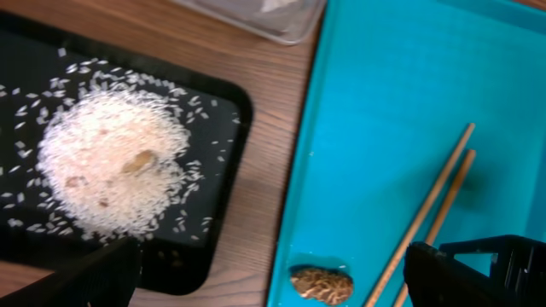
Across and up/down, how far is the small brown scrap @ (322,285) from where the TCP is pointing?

Right: 0.047 m, down: 0.155 m

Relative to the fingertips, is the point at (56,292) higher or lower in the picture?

Lower

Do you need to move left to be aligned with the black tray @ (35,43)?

Yes

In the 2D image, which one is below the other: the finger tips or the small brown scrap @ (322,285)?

The small brown scrap @ (322,285)

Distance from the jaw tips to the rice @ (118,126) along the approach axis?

0.163 m

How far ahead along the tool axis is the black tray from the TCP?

0.188 m

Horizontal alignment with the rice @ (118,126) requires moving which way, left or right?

Left

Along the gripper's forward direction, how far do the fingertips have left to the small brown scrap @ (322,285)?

0.110 m

